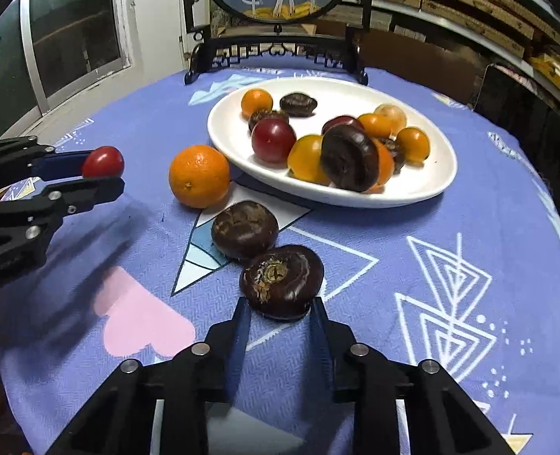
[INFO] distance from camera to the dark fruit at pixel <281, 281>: 120 mm
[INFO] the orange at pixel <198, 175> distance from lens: 151 mm
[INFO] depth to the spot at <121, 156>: 123 mm
